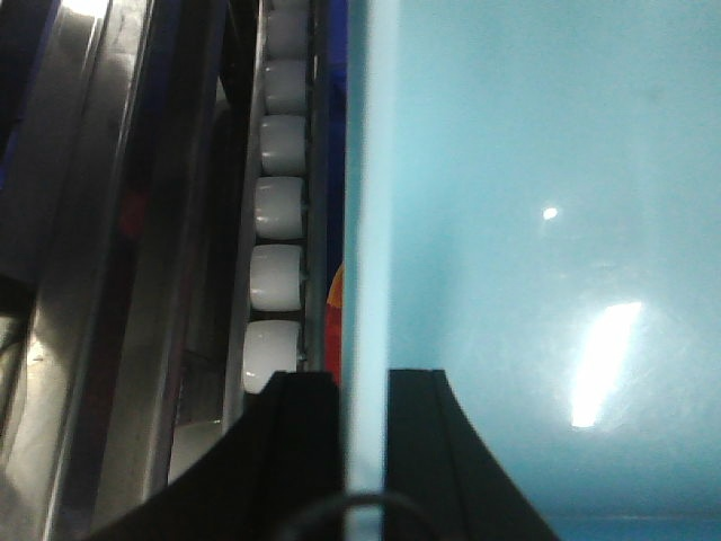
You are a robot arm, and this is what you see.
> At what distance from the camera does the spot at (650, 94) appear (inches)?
It's 7.8 in away.
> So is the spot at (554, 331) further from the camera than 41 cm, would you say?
no
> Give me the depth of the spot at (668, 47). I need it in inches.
Estimated at 7.8 in.
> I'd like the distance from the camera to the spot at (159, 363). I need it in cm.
Roughly 26.0 cm.
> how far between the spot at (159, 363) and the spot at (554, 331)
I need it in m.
0.173 m
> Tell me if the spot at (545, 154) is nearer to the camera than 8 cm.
no
